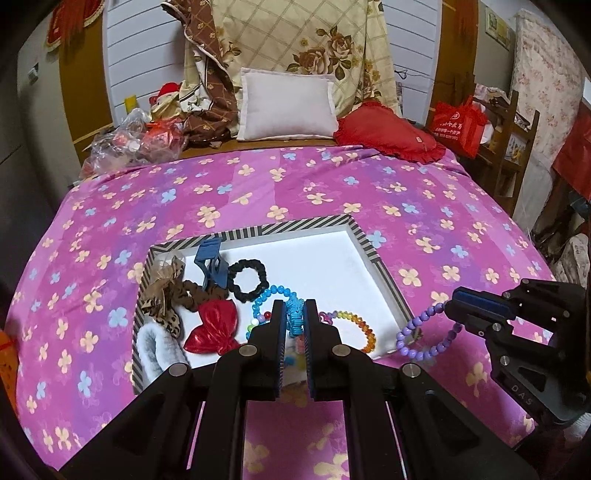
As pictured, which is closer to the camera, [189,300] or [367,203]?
[189,300]

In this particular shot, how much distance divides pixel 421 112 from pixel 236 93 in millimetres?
1046

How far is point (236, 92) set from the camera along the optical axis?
769mm

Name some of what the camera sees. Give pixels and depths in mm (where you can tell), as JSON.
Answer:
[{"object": "leopard scrunchie", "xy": [166, 295]}, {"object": "red bow", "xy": [214, 329], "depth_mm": 233}, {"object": "red bag", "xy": [460, 127], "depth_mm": 836}, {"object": "grey pillow", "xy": [286, 105], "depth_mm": 764}, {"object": "red heart cushion", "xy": [388, 135], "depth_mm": 671}, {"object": "purple bead bracelet", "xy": [417, 332]}]

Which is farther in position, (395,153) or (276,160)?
(395,153)

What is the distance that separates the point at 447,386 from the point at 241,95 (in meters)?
1.085

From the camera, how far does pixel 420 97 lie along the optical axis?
95.4 cm

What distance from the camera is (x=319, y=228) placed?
0.367m

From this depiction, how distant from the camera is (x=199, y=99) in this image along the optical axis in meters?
0.709

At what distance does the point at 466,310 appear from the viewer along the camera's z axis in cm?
12.9

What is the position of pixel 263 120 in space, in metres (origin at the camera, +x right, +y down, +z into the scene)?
(-0.124, -0.485, 0.764)

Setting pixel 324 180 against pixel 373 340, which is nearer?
pixel 373 340

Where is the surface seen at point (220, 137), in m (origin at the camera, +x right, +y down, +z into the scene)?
(-0.288, -0.423, 0.759)

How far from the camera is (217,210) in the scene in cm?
42.5

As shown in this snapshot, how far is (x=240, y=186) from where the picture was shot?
48.2cm

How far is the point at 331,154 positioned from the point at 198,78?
67.0 centimetres

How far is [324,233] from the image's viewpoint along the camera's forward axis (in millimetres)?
377

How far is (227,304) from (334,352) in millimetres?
199
